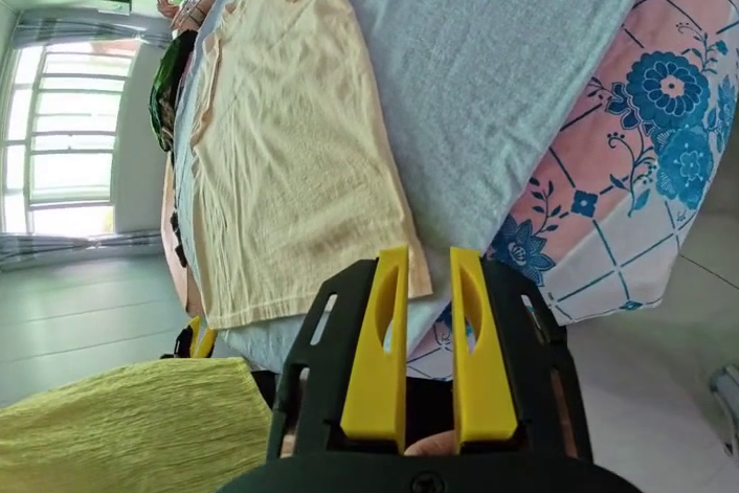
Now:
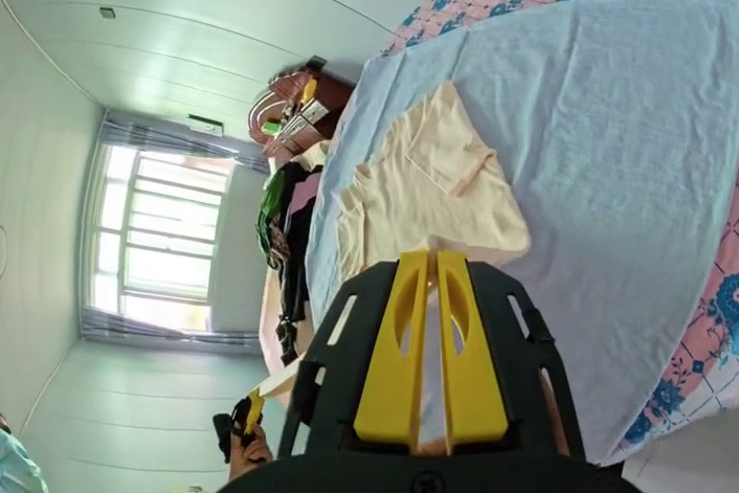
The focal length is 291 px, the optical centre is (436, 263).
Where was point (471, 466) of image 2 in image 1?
on the gripper
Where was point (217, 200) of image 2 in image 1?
[120, 86]
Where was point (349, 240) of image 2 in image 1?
[204, 87]
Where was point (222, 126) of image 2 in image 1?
[130, 2]
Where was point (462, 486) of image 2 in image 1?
on the gripper
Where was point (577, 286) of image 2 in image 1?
[397, 69]
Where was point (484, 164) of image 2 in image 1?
out of view
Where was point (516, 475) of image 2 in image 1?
on the gripper
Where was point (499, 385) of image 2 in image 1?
on the gripper
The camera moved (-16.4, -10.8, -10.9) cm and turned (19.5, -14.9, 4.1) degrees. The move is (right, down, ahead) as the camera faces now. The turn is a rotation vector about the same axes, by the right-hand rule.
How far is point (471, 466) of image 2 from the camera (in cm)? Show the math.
Match in image 1: it moves with the camera, so can't triangulate
Depth by eye ≈ 4.8 cm
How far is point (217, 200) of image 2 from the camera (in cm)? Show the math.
Match in image 1: (120, 86)
Lens distortion: too large to triangulate
Depth by eye ≈ 293.3 cm
